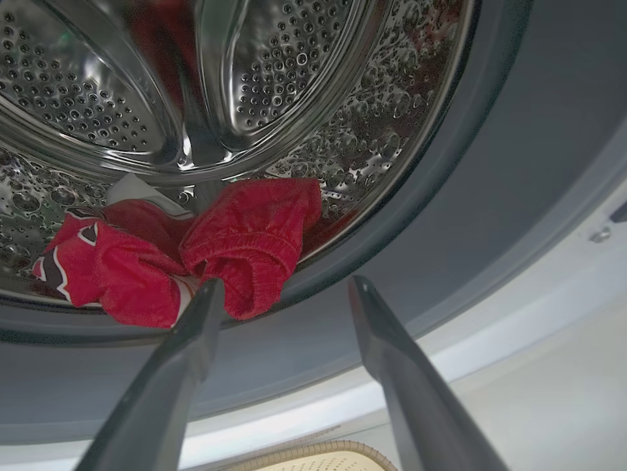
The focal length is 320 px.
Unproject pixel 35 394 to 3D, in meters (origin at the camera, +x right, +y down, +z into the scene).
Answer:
(-0.150, 0.087, 0.156)

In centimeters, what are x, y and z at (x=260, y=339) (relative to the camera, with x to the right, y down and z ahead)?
(-3.2, 6.2, 19.2)

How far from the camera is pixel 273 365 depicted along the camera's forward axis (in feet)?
0.60

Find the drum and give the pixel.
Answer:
(58,98)

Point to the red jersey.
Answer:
(247, 242)

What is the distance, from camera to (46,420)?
15.2cm

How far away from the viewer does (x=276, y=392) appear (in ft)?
0.59

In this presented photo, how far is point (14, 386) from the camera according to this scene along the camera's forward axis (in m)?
0.15

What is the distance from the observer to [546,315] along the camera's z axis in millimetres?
172

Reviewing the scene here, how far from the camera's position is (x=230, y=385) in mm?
184

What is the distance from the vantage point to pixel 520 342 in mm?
187

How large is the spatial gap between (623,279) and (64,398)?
28.3 cm

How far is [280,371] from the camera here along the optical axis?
0.589 feet
